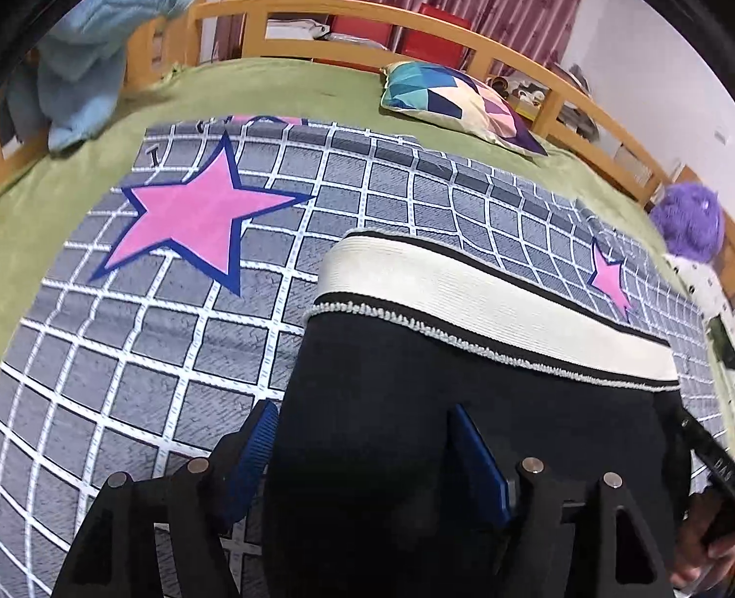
distance camera the point at (146, 384)
Measure in centimetres.
Answer:
12.0
closest to cam between the point at (411, 438) and the point at (345, 77)?
Answer:
point at (411, 438)
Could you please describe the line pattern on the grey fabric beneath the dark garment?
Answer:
The grey fabric has a grid of white crossing lines.
I need the actual distance from the black pants at (384, 387) to the cream waistband at (466, 301), not the on-screen one. Measure in centimetres.
Answer:
4.7
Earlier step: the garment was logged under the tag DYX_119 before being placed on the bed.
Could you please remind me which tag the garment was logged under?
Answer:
DYX_119
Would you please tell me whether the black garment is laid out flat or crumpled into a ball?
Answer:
Laid out flat
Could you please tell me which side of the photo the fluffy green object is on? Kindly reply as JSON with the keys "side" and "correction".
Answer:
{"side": "right", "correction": "The fluffy object is purple, not green."}
How far away does the black pants at (384, 387) sit from the point where this was shot? Measure in centimetres.
Answer:
9.9
